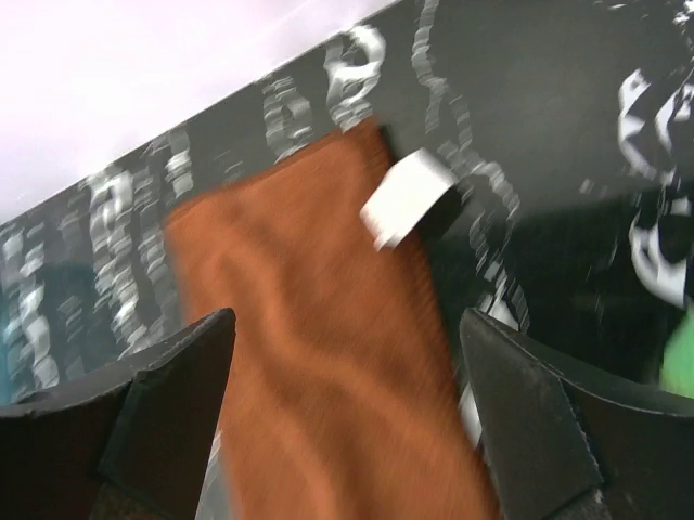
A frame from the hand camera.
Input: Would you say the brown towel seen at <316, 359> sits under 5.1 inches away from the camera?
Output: no
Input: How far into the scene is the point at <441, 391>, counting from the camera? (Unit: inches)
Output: 7.0
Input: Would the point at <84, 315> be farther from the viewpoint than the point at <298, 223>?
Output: yes
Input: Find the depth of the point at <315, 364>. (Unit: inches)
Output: 8.0
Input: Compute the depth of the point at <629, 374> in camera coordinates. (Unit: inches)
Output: 5.7
